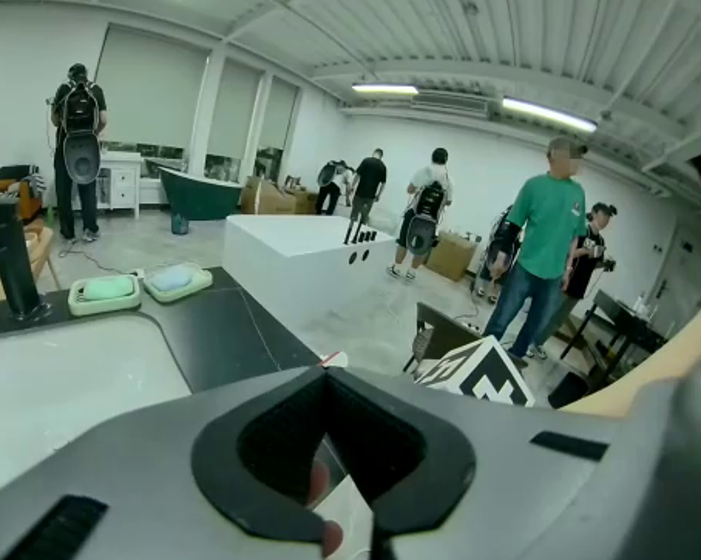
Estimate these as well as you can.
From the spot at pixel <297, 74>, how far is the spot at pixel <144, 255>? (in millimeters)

Approximately 4005mm.

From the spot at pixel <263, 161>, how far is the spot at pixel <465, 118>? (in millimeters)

Approximately 3671mm.

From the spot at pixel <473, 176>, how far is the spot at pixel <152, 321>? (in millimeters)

Approximately 4494mm.

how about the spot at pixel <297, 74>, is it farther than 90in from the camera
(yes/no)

yes

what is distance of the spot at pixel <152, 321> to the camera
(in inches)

11.0in, roughly.

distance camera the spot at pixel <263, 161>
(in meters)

Somewhere near 3.933m.

